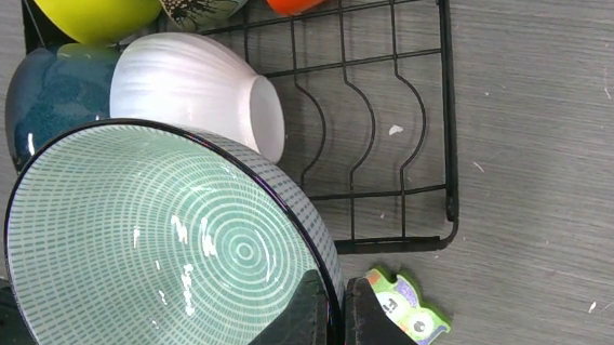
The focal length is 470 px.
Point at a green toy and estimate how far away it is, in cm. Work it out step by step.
Position in the image: (416, 317)
Edge pixels: (373, 268), (436, 338)
Size in pixels = √((436 - 373)² + (338 - 268)²) = 94 px
Actual size ≈ 6.6 cm
Depth = focal length × actual size / size in pixels = 470 × 6.6 / 94 = 33.0 cm
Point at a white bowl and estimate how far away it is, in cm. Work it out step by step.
Position in the image: (187, 84)
Edge pixels: (117, 65), (281, 111)
Size in pixels = √((281 - 117)² + (111 - 65)²) = 170 px
Actual size ≈ 9.6 cm
Depth = focal length × actual size / size in pixels = 470 × 9.6 / 170 = 26.5 cm
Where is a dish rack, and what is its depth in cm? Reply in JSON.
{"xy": [352, 57], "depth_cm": 34.2}
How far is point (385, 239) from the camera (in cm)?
32.1
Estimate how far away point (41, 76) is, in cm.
25.4
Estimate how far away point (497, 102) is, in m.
0.32
